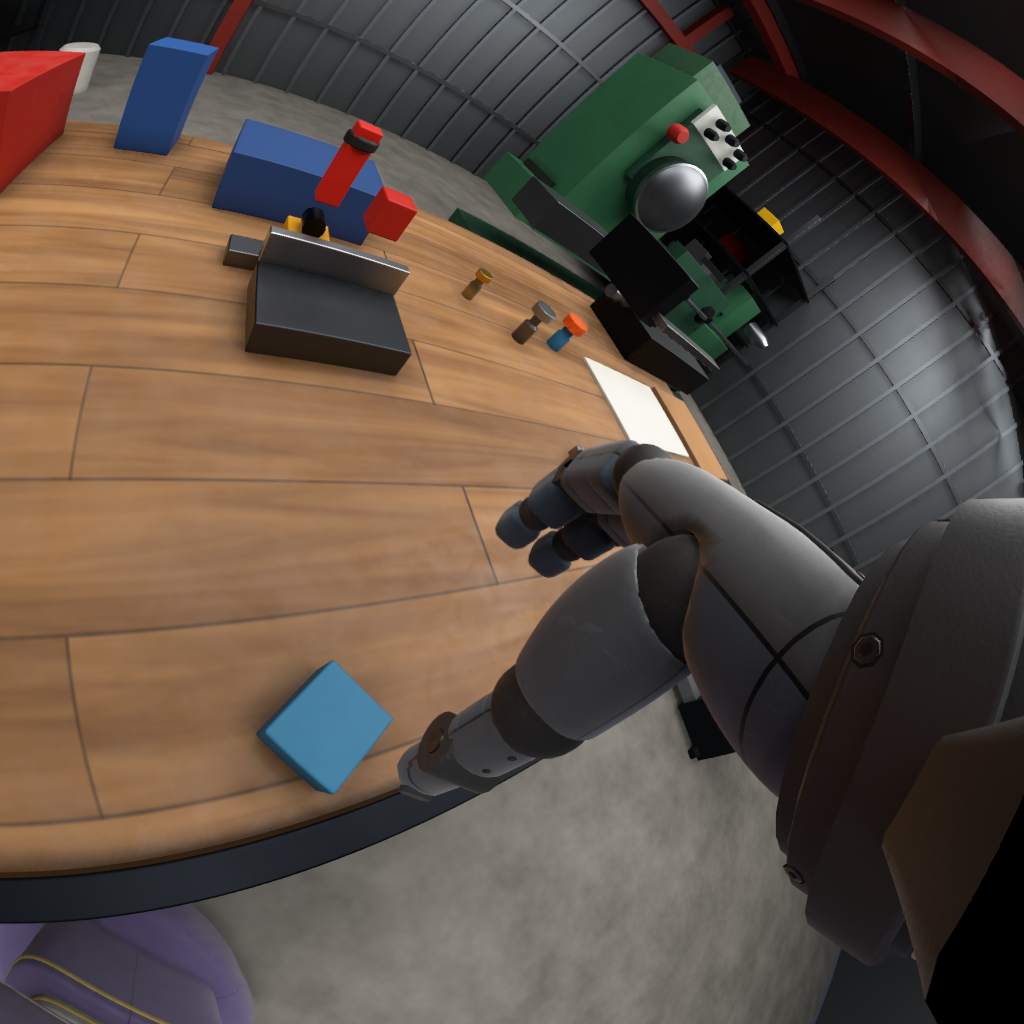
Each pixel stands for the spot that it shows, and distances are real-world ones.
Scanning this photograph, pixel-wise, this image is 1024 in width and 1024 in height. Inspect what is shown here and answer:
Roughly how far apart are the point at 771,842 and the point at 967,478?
434.5cm

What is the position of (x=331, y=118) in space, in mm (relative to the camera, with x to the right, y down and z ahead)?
(-1878, -4094, 3031)

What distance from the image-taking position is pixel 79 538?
0.567ft

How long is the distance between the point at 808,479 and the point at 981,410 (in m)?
2.460

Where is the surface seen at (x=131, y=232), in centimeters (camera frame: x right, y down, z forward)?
(-38.9, -28.6, 26.6)

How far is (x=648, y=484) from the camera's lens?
0.306ft

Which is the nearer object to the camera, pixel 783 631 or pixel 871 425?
pixel 783 631

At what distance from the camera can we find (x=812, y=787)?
0.033 m

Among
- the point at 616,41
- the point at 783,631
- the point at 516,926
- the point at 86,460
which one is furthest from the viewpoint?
the point at 616,41

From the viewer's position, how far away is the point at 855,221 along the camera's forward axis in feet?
11.744

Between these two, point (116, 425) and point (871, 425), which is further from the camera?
point (871, 425)

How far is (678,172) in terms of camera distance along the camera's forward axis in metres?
1.850

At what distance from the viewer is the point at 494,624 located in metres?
0.361

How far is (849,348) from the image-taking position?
3969 millimetres

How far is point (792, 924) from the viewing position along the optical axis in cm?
166.0

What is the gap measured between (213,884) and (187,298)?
17.28 inches

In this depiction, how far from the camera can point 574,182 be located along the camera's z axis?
2.047 metres

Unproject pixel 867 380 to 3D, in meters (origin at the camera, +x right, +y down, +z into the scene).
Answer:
(4.172, -1.543, 3.855)

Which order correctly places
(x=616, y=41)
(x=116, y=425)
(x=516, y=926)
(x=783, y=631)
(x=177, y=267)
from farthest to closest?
(x=616, y=41), (x=516, y=926), (x=177, y=267), (x=116, y=425), (x=783, y=631)

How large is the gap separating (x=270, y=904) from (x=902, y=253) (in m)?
7.198

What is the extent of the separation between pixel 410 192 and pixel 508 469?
380.5cm

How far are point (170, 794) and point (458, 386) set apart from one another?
0.469 metres

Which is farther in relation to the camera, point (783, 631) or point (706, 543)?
point (706, 543)
